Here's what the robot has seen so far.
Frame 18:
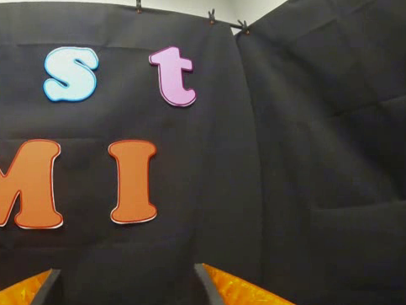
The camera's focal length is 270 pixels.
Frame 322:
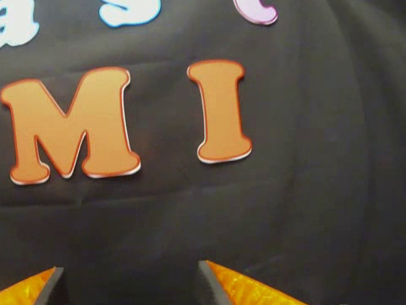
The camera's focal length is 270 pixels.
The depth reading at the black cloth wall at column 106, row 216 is 26.6 in.
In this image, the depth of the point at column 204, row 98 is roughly 29.0 in.
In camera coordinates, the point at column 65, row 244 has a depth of 25.4 in.
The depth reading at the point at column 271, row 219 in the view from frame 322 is 31.6 in.
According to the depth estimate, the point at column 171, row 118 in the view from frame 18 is 39.7 in from the camera.
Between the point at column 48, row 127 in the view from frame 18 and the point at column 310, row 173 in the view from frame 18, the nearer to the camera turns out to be the point at column 48, row 127 in the view from frame 18.
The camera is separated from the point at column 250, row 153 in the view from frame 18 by 45.8 in.
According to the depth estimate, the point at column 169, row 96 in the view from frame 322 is 28.0 in from the camera.
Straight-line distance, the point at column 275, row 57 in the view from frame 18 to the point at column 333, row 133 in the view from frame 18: 19.7 in.
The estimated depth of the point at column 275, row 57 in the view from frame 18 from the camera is 46.3 in.
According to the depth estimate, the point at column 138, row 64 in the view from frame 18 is 38.9 in from the camera.
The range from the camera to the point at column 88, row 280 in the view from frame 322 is 26.1 in.
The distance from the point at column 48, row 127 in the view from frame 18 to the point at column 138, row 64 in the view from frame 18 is 17.9 in.
